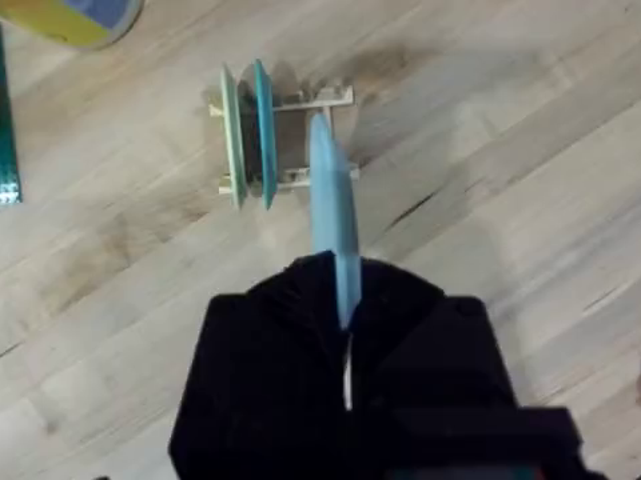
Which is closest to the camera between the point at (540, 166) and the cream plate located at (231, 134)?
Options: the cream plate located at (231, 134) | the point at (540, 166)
the cream plate located at (231, 134)
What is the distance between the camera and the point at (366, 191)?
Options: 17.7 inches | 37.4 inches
17.7 inches
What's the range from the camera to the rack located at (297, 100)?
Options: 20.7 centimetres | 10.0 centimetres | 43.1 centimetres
43.1 centimetres
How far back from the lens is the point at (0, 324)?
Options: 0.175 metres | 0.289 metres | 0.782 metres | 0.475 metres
0.475 metres
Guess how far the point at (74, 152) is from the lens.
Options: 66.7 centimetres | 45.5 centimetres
45.5 centimetres
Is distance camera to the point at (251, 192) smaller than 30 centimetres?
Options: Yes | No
No
